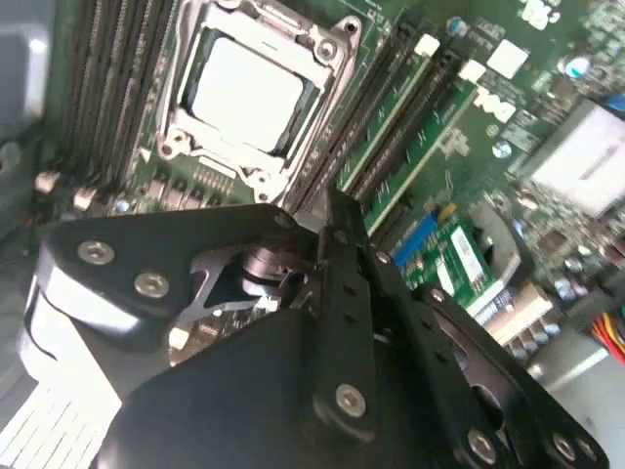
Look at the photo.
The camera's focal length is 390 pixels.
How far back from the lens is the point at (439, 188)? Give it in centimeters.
20.4 centimeters

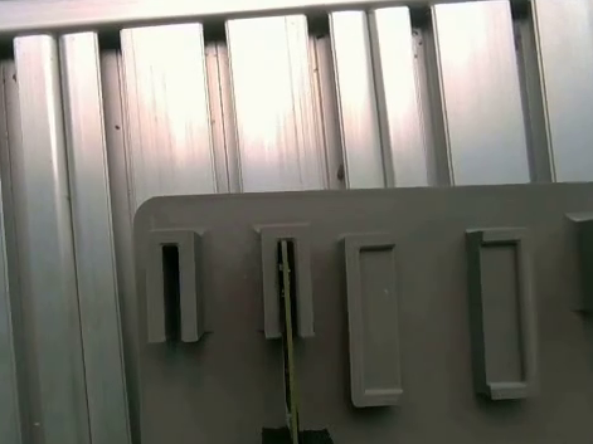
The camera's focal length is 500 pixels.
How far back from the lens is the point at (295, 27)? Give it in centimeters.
19.6 centimeters

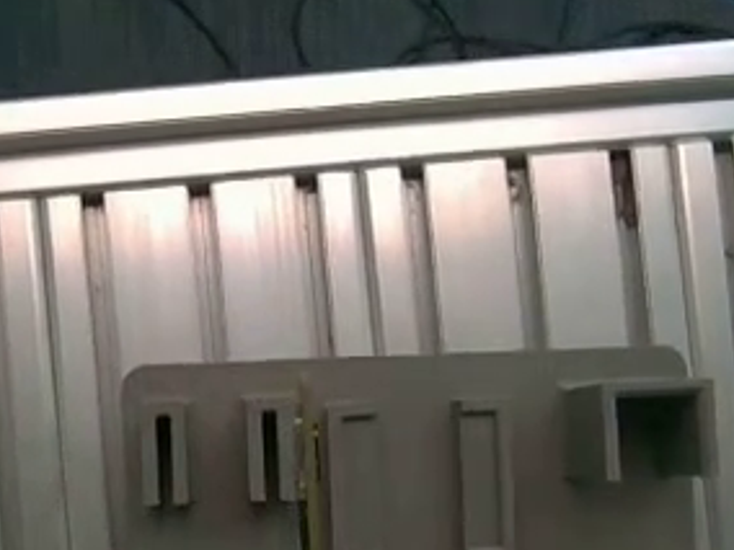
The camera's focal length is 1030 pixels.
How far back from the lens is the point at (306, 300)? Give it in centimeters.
38.3 centimeters

